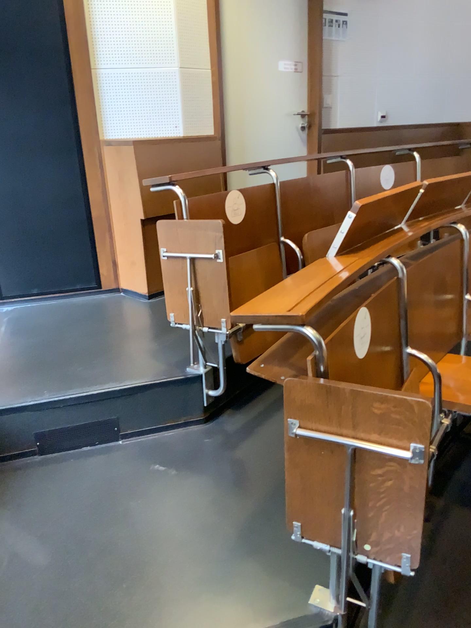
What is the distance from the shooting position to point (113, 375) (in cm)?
210

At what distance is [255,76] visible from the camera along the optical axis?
135 inches

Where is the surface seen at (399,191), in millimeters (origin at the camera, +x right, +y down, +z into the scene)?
(571, -400, 1798)

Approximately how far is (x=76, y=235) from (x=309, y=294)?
2.16m

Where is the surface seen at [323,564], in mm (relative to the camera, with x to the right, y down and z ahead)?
(241, 692, 1402)

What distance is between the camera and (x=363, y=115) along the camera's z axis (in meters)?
4.08

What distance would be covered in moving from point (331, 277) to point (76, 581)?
1069 mm

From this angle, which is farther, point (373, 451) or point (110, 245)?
point (110, 245)

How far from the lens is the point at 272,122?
3633 millimetres

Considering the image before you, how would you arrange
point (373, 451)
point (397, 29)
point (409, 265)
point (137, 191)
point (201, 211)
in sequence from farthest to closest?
point (397, 29) > point (137, 191) > point (201, 211) > point (409, 265) > point (373, 451)

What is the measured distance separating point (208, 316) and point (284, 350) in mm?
734

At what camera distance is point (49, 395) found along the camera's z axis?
6.49 ft

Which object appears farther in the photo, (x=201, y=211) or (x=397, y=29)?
(x=397, y=29)

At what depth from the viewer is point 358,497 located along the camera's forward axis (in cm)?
112

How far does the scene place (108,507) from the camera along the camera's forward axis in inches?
66.5

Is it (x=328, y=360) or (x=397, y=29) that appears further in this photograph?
(x=397, y=29)

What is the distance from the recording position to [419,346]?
75.7 inches

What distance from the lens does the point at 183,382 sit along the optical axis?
2090 millimetres

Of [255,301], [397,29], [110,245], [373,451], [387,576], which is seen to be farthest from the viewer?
[397,29]

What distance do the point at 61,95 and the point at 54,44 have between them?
0.25m

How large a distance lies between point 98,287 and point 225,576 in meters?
2.14

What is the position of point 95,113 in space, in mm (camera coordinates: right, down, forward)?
(-764, -1070, 2867)

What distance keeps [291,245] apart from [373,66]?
248 centimetres
